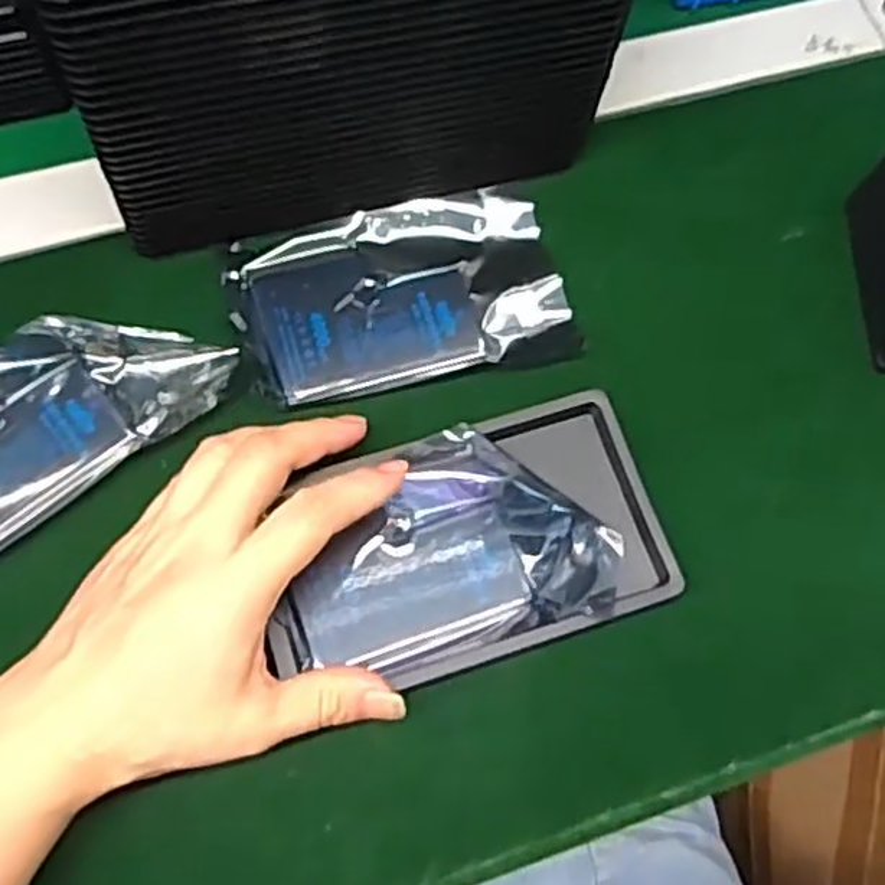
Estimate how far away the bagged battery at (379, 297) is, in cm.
41.1
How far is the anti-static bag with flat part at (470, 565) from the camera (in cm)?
36.4
